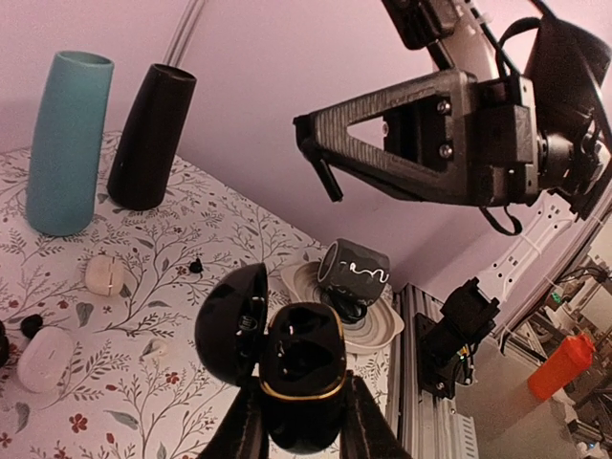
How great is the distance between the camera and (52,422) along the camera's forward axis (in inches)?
6.81

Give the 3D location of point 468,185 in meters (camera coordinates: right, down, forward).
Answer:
(0.080, -0.019, 0.143)

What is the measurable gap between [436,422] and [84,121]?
1.889 feet

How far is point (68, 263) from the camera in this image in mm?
311

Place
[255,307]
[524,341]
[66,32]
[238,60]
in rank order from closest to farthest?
[255,307]
[66,32]
[238,60]
[524,341]

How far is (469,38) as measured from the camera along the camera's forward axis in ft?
0.481

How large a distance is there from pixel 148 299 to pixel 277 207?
427mm

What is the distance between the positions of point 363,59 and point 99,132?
496 mm

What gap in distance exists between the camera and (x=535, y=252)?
39.9 cm

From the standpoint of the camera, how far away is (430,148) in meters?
0.150

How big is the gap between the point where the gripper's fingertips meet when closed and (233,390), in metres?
0.245

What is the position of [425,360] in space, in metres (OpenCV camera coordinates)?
(0.198, 0.221, 0.473)

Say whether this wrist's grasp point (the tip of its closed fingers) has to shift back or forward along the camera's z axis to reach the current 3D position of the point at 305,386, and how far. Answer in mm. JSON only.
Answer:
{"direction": "back", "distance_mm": 23}

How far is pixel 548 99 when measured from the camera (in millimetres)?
156

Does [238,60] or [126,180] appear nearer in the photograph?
[126,180]

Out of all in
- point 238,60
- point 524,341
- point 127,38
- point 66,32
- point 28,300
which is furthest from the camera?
point 524,341

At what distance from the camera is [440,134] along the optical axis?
0.144 metres

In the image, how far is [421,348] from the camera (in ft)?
1.639

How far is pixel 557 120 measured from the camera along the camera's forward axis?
0.530 ft

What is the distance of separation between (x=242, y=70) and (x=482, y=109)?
0.624m

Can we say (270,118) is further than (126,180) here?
Yes

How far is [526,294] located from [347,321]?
19.43 inches

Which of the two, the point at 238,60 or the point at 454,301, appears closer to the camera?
the point at 454,301

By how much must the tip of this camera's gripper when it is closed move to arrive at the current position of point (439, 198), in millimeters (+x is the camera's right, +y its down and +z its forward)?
(65, -64, 53)

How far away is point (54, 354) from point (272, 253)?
0.384 m

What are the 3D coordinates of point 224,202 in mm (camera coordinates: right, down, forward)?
(-153, -44, 622)

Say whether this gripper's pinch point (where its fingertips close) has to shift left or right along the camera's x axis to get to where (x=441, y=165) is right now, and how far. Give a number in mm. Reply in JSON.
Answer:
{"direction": "right", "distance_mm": 66}
